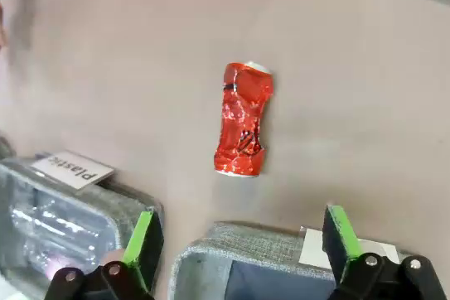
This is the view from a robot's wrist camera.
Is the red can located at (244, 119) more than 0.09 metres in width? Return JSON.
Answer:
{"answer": false}
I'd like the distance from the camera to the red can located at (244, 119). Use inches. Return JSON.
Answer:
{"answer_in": 12.5}
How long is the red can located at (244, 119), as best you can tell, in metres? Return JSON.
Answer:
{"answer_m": 0.124}
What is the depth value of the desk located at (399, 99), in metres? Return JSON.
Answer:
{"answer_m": 0.309}
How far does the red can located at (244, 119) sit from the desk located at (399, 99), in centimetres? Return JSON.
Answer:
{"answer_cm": 18.3}
